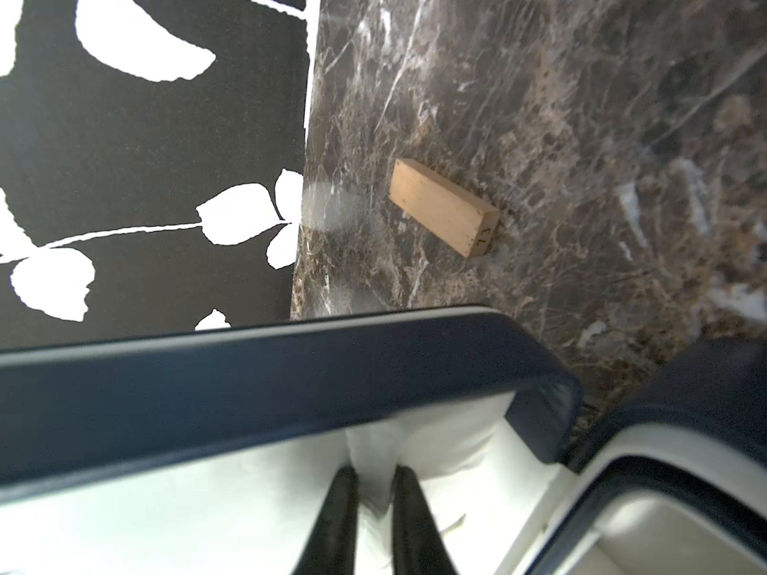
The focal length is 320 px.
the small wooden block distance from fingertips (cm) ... 12.2
